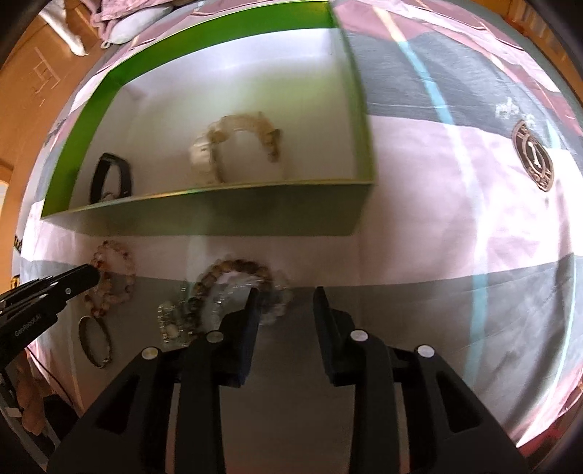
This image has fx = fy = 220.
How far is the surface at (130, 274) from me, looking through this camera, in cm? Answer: approximately 16.0cm
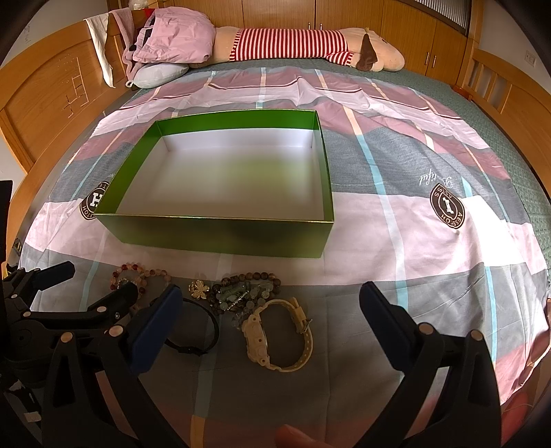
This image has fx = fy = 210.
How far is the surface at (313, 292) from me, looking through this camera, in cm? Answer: approximately 21.4cm
